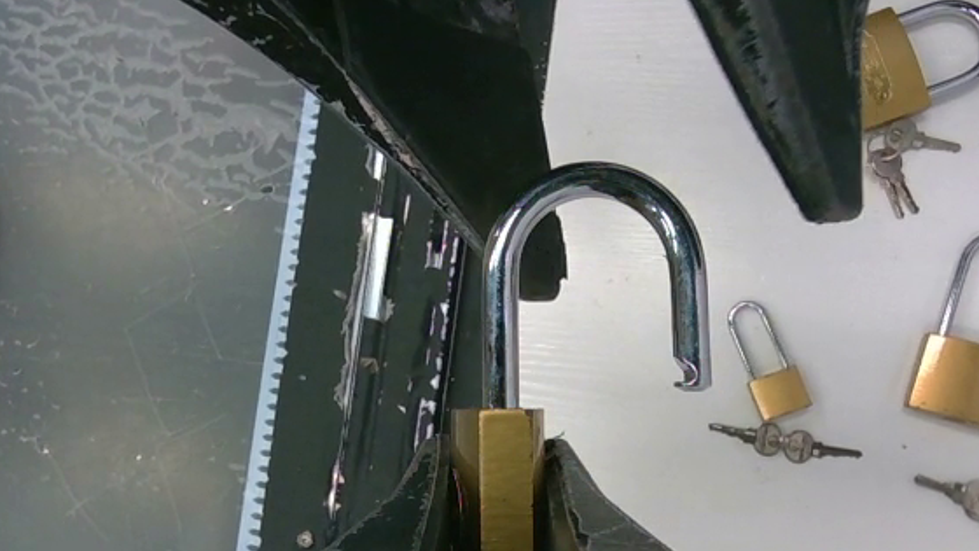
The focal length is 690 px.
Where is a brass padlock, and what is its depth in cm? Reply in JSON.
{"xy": [499, 438], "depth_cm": 10.9}
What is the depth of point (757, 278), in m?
0.42
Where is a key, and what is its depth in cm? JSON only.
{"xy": [766, 438], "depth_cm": 41.2}
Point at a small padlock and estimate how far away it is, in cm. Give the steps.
Position in the image: (894, 88)
Endpoints: (907, 10), (936, 98)
Apparent size = sqrt((936 - 907)^2 + (98 - 10)^2) = 93 px
Physical size: about 5.7 cm
Distance = focal length * physical size / apparent size = 690 * 5.7 / 93 = 42.3 cm
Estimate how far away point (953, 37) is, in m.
0.41
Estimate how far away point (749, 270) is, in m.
0.42
